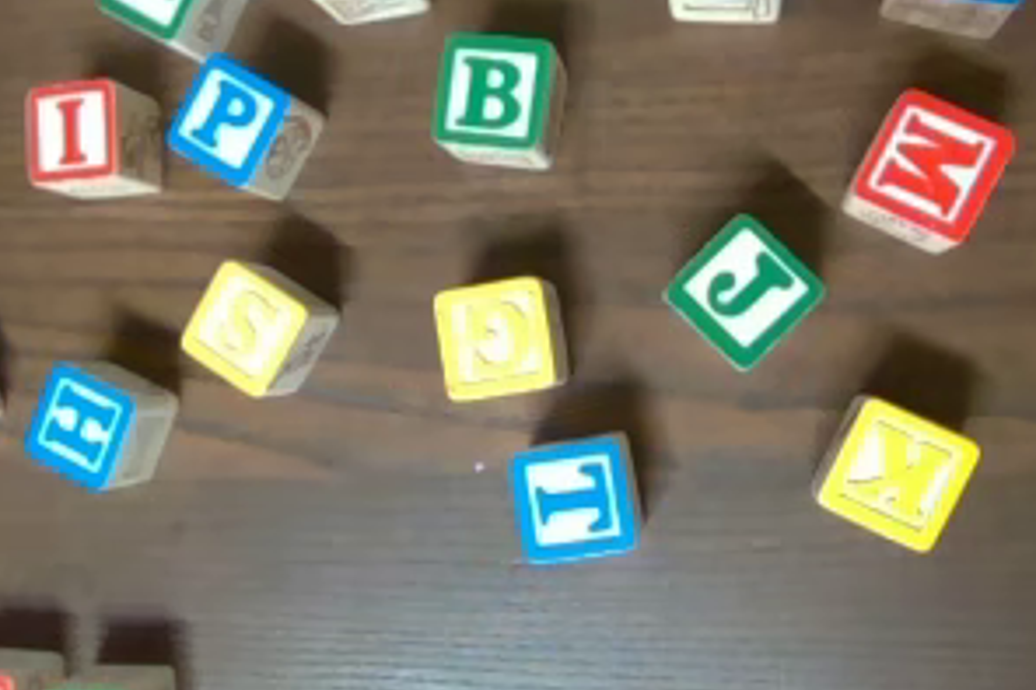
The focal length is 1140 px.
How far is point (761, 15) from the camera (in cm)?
30.9
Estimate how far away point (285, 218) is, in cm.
35.5
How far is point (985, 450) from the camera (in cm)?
30.5
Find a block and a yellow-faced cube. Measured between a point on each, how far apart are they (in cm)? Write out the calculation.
Block: at (901, 460), depth ≈ 28.3 cm
Yellow-faced cube: at (502, 348), depth ≈ 30.9 cm
Difference in the image plane ≈ 10.2 cm
Depth difference = 30.9 − 28.3 = 2.6 cm
Total distance = √(difference in the image plane² + depth difference²) = √(10.2² + 2.6²) = 10.5 cm
